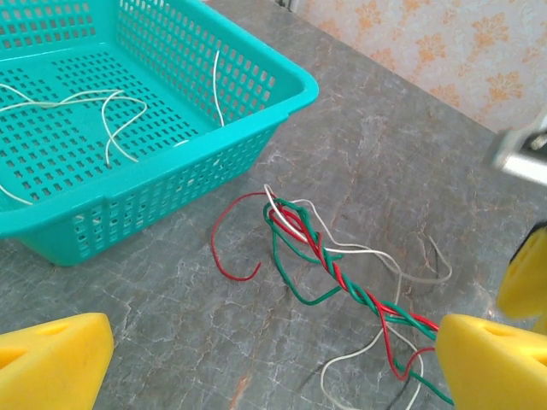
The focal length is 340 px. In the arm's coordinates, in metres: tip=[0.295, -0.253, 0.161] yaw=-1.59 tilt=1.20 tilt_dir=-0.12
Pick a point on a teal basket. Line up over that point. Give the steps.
Teal basket: pixel (150, 49)
Going straight down, the gripper lands: below the image
Gap right in the image ≈ -0.123 m
Gap up in the image ≈ 0.365 m
Image right, in the arm's axes = (cos(yaw), sin(yaw)) = (cos(-1.59), sin(-1.59)) = (-0.019, -1.000)
Image up, in the arm's axes = (-sin(yaw), cos(yaw)) = (1.000, -0.019)
Move = gap right * image right + gap up * image up = -0.123 * (-0.019, -1.000) + 0.365 * (1.000, -0.019) = (0.367, 0.116) m
Goal = tip + move = (0.295, -0.253) + (0.367, 0.116) = (0.662, -0.137) m
Distance to move = sqrt(0.367^2 + 0.116^2) = 0.385 m
Already lined up (within 0.02 m)? 0.385 >= 0.02, so no
